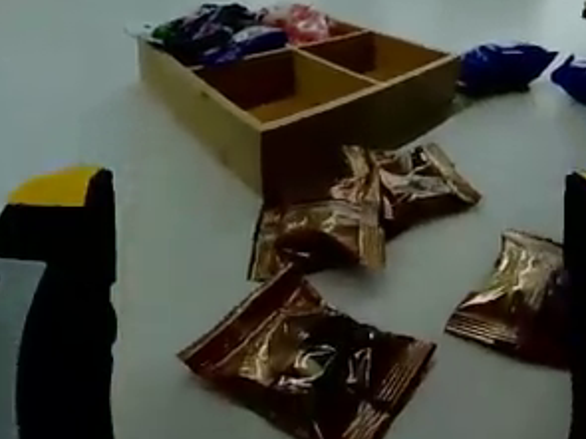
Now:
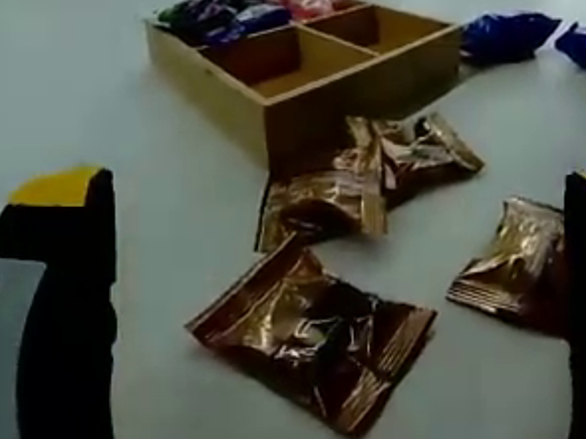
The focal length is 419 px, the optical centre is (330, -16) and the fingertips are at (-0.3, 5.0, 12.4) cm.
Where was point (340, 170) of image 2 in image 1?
[338, 200]
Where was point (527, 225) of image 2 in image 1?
[525, 258]
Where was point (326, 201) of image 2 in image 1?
[323, 231]
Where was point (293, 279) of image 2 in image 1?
[290, 310]
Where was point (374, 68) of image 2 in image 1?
[372, 96]
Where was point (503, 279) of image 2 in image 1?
[502, 311]
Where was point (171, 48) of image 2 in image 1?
[164, 66]
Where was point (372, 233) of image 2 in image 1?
[370, 265]
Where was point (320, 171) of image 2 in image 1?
[317, 201]
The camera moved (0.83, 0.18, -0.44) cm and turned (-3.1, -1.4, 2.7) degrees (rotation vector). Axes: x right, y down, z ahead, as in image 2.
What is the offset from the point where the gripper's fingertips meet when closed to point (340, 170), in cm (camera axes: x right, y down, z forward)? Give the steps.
Same point in image 1: (338, 200)
Lens distortion: too large to triangulate
Depth by eye ≈ 19.4 cm
Right of the camera ≈ 0.5 cm
Down from the camera ≈ 9.3 cm
From the fingertips = (right, down, depth) - fingertips = (0.5, 9.3, 19.4) - (-0.3, 5.0, 12.4) = (0.8, 4.3, 7.0) cm
Between the fingers? no
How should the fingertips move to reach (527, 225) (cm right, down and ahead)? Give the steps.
Same point in image 1: (525, 258)
Lens distortion: too large to triangulate
Depth by eye ≈ 15.8 cm
Right of the camera ≈ 9.4 cm
Down from the camera ≈ 11.4 cm
From the fingertips = (right, down, depth) - fingertips = (9.4, 11.4, 15.8) - (-0.3, 5.0, 12.4) = (9.7, 6.4, 3.4) cm
Between the fingers? no
